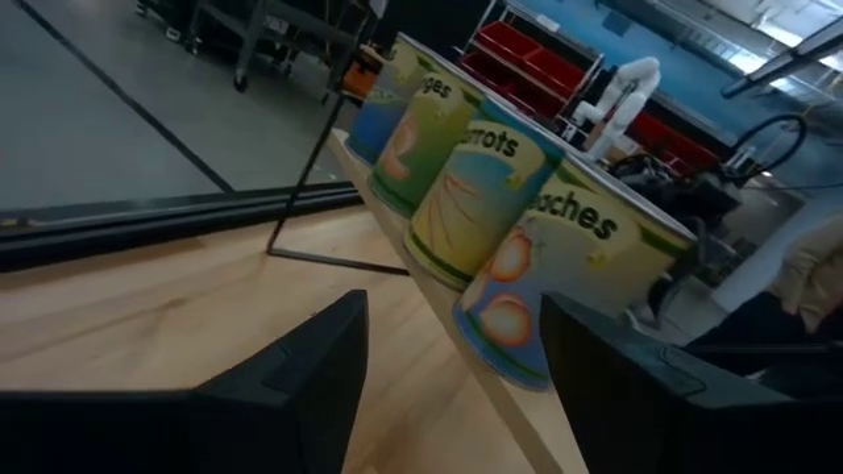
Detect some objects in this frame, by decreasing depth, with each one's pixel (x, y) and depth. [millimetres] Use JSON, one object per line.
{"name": "red storage bin", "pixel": [485, 69], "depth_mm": 3494}
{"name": "red storage bin", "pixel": [526, 95], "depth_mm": 3451}
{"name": "red storage bin", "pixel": [507, 42], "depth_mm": 3414}
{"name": "red storage bin", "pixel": [547, 67], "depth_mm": 3355}
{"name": "gray cart", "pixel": [278, 21], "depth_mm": 3268}
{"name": "black metal bookend", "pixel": [271, 249], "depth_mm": 440}
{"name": "food can", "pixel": [403, 74], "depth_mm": 327}
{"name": "food can", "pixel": [436, 119], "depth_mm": 277}
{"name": "food can", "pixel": [502, 159], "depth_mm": 221}
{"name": "wooden shelf board", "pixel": [538, 421], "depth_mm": 191}

